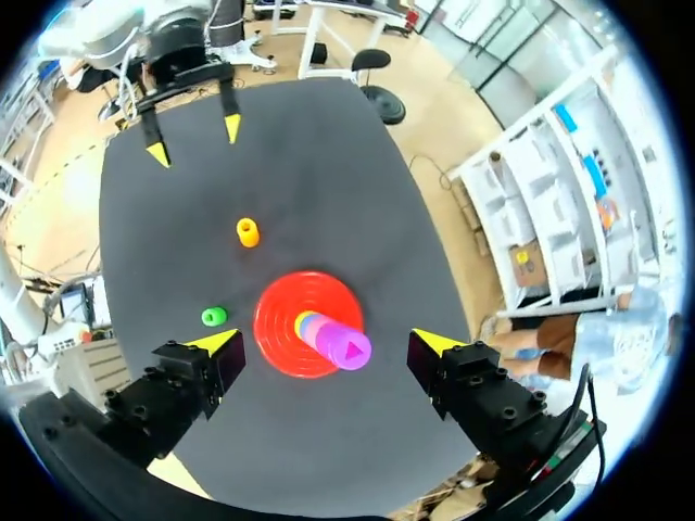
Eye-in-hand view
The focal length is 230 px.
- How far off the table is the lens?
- ~367 millimetres
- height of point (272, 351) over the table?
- ~22 millimetres
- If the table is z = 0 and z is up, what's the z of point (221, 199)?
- ~0 millimetres
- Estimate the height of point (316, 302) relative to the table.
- ~19 millimetres
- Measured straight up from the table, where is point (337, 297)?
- ~17 millimetres
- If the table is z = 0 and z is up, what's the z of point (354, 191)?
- ~0 millimetres
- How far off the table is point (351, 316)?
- ~17 millimetres
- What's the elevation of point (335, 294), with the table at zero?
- ~17 millimetres
